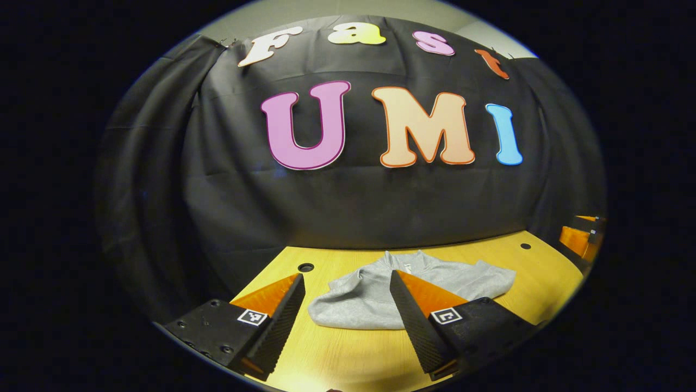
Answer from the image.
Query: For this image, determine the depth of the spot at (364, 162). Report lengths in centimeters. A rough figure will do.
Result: 50 cm or so.
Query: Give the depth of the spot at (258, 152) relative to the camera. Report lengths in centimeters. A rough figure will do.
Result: 52 cm or so.
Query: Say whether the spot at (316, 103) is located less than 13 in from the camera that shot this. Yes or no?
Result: No.
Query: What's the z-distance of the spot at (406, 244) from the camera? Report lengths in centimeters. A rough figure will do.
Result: It's 56 cm away.
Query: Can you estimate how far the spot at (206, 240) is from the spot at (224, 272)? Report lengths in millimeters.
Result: They're about 187 mm apart.
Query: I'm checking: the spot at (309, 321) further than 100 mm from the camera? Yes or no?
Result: Yes.
